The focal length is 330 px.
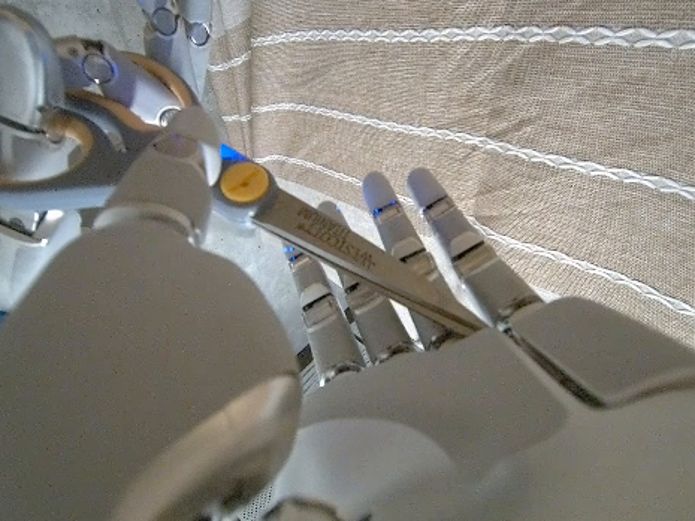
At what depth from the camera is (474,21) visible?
14.69 inches

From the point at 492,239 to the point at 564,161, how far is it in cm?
13.0

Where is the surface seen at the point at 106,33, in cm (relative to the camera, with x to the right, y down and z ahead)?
(-46.1, -40.0, 66.0)

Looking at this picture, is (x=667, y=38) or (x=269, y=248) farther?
(x=269, y=248)

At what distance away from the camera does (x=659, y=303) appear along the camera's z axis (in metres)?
0.358

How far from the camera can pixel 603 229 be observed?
0.366 m

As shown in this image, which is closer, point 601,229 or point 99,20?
point 601,229

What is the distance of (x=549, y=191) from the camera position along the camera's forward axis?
0.388 meters

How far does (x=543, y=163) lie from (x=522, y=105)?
0.065 m

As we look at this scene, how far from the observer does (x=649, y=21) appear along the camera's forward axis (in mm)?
277

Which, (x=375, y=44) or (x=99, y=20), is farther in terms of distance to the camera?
(x=99, y=20)

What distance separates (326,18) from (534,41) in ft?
0.997

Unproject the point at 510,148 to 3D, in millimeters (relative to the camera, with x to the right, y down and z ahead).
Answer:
(197, -124, 401)

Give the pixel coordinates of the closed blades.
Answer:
(331,238)

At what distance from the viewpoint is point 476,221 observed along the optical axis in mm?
480

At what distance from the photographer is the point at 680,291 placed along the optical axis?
0.340 metres

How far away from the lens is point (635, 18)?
28.2 cm
